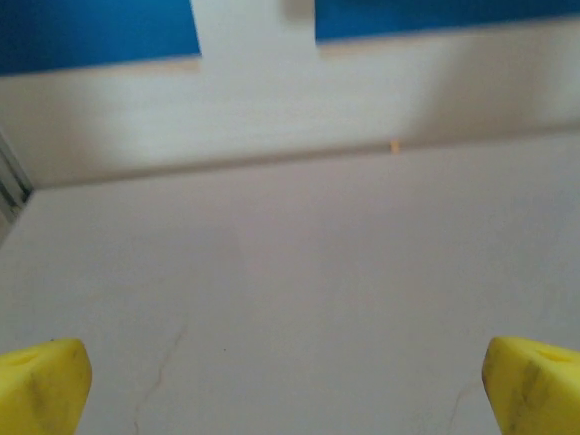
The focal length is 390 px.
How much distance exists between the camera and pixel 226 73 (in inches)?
16.89

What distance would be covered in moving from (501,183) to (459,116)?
0.364ft

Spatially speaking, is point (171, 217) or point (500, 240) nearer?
point (500, 240)

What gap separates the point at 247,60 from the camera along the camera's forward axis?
0.42 meters

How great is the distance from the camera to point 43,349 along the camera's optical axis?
83 mm

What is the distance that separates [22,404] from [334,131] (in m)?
0.45

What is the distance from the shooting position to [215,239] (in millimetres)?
390

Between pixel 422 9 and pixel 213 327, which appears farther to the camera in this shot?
pixel 422 9

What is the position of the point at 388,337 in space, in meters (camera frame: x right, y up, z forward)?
(0.075, -0.091, 0.301)

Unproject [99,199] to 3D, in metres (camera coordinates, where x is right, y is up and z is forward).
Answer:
(-0.222, 0.021, 0.451)

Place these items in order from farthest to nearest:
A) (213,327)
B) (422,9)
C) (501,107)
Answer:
(501,107), (422,9), (213,327)

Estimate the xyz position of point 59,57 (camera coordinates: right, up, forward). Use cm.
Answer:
(-24.2, 16.8, 39.9)

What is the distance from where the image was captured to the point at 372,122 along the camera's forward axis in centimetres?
48.5

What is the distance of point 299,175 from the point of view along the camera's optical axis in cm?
46.0

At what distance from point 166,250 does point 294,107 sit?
0.723ft

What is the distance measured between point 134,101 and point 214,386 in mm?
322

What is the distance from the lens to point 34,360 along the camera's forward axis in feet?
0.26

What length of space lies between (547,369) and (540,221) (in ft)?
1.19

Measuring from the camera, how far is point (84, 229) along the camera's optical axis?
1.356ft

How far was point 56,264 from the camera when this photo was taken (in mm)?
377

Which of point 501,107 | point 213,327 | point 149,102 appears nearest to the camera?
point 213,327

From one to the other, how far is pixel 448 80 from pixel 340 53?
0.14m
